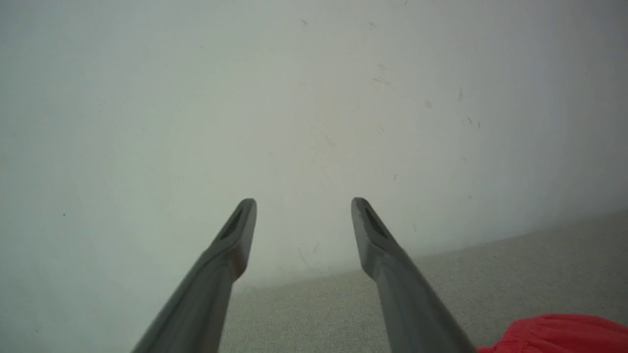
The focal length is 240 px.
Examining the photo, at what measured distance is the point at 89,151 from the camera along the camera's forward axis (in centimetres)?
50.2

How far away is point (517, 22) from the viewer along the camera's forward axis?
16.62 inches

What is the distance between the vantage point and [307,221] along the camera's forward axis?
21.57 inches

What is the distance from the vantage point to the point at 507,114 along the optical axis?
470 millimetres

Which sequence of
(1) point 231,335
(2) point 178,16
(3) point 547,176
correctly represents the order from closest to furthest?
(1) point 231,335 < (2) point 178,16 < (3) point 547,176

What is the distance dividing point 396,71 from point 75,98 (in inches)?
25.36

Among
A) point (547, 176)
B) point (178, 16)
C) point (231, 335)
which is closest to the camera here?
point (231, 335)

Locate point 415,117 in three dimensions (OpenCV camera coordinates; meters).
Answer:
(0.203, -0.103, 0.475)

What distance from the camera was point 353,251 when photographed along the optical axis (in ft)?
1.860

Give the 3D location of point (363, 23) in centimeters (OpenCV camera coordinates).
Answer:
(9.2, -26.4, 43.1)

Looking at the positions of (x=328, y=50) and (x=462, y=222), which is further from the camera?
(x=462, y=222)

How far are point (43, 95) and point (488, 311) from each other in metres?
0.845

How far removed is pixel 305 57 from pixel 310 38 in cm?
3.3

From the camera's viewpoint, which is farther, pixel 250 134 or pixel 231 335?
pixel 250 134

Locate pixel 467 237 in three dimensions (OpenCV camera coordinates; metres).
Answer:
(0.358, 0.159, 0.550)

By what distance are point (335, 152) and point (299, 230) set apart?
0.656 feet

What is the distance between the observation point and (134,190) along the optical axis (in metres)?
0.528

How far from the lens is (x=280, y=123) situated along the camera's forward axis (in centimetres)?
48.3

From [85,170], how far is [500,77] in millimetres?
885

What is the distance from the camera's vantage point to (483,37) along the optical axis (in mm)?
432

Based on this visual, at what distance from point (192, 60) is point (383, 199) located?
1.560 ft

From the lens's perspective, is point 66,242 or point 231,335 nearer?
point 231,335

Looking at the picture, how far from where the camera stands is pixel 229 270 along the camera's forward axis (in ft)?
0.241
